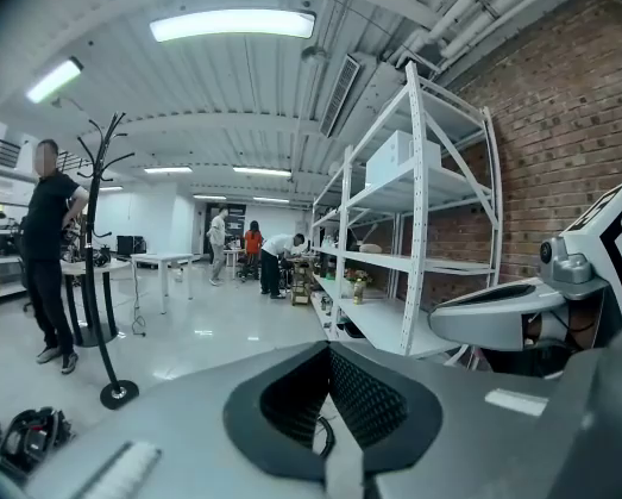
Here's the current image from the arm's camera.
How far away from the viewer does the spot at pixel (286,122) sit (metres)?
2.30m
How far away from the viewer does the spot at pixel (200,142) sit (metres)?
2.95m
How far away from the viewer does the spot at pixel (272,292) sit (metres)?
3.36m
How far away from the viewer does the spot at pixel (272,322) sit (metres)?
2.27m
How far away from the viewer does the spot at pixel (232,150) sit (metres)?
3.37m
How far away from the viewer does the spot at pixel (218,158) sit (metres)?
3.71m
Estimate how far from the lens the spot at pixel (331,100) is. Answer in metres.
1.66m
